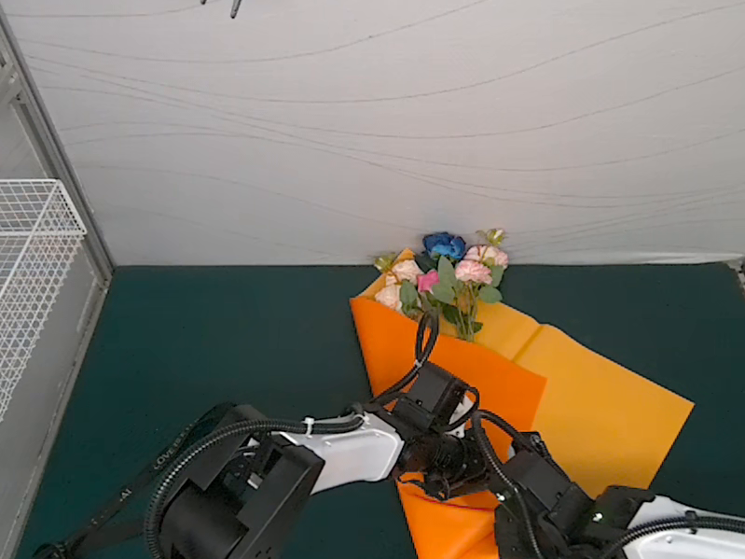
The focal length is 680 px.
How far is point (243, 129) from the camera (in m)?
1.047
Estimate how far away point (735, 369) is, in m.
1.109
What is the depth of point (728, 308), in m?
1.216
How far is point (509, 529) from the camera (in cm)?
78.6
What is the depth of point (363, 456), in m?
0.654
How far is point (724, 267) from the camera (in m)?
1.271
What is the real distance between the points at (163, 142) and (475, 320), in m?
0.572
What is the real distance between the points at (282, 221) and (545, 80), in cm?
49.9
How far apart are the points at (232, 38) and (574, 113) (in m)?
0.511
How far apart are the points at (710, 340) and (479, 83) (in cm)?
57.9
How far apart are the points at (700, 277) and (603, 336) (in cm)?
25.4
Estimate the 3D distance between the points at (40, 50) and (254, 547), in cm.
80.8
